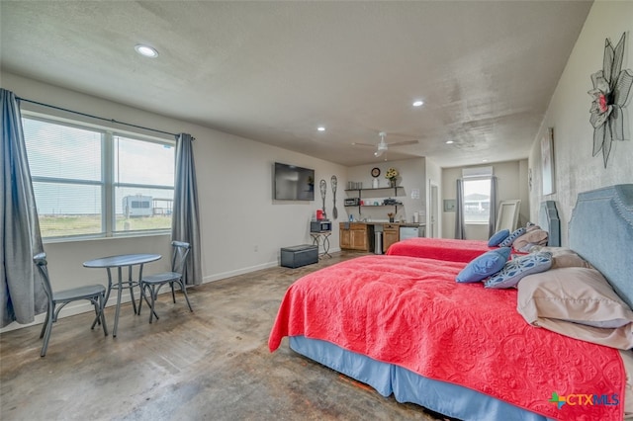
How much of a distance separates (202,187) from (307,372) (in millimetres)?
3465

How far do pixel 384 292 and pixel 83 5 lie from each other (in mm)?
2886

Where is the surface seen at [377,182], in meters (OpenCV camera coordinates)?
(1.81, -0.84, 7.63)

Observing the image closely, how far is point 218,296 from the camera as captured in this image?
3.67 metres

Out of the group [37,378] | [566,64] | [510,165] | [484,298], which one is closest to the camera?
[484,298]

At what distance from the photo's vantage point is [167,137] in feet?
12.9

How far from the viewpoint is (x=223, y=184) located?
4684mm

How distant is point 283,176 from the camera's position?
19.2 feet

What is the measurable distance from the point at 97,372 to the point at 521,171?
9.66 m

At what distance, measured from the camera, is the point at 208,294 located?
148 inches

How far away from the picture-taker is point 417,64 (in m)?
2.48

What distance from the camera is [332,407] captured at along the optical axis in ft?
5.26

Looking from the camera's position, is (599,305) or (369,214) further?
(369,214)

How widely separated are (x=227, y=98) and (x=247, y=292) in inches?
107

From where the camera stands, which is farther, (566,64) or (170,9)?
(566,64)

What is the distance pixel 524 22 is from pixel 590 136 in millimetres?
985

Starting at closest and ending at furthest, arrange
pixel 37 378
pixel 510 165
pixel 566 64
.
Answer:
pixel 37 378
pixel 566 64
pixel 510 165

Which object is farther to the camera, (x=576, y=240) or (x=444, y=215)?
(x=444, y=215)

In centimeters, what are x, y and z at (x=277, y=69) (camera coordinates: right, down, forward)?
(-39, -142, 258)

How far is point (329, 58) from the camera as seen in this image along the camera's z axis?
7.84 feet

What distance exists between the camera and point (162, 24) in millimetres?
1940

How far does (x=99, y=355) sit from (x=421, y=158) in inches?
281

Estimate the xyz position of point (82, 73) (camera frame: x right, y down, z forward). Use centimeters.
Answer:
(-243, -143, 266)
